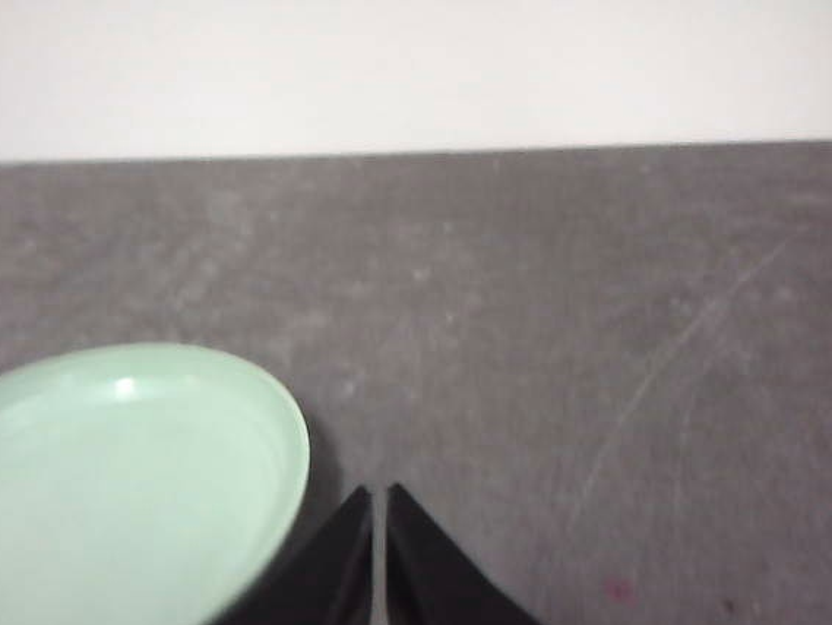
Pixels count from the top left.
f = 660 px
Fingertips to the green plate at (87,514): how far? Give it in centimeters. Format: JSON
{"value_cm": 21.8}
